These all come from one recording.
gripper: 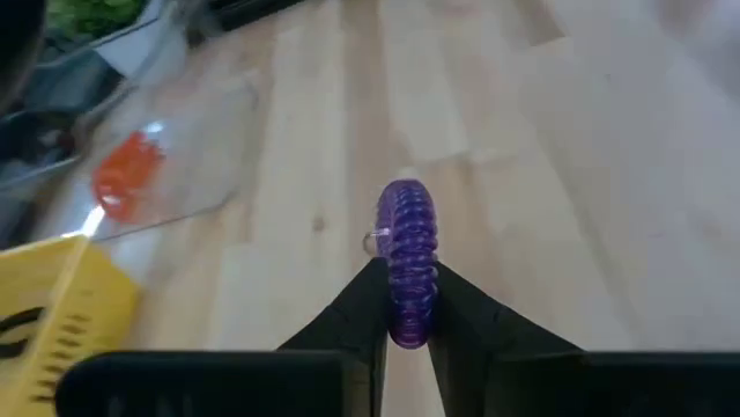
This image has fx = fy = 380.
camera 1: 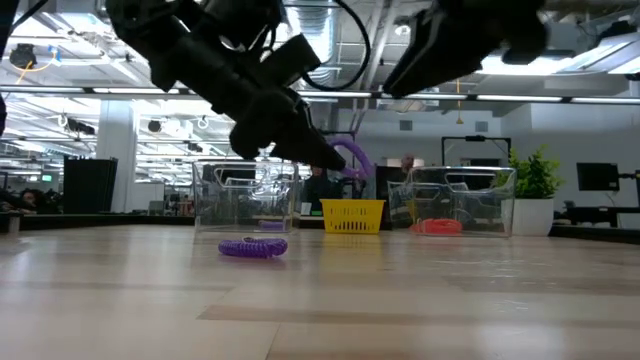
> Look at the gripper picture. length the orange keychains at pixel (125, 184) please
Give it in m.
0.083 m.
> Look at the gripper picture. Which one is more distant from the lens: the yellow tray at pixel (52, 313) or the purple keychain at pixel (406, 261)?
The yellow tray.
